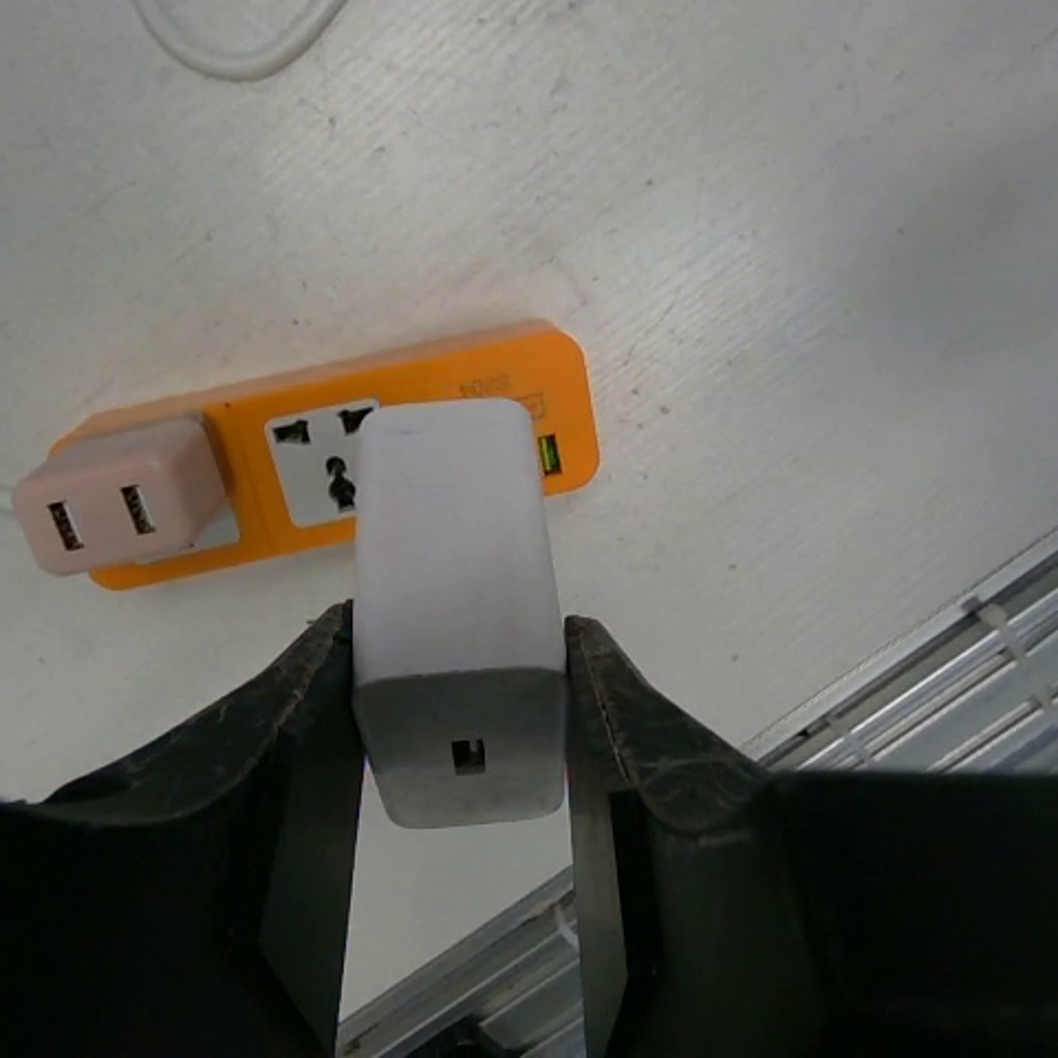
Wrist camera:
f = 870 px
1. In the real world, how wide is the white adapter located at 459,629? Roughly is fine.
Roughly 30 mm
2. What's the physical length of the white adapter located at 459,629? Roughly is fine.
Roughly 73 mm
